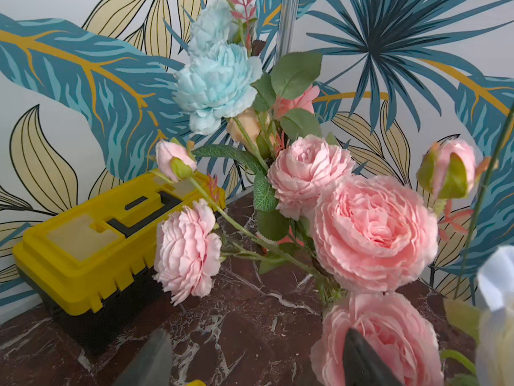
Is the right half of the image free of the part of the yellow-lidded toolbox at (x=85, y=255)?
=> Yes.
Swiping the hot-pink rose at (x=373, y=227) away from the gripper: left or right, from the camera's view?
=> Right.
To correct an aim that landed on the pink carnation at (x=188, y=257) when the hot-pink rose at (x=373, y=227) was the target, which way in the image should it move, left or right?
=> Right.
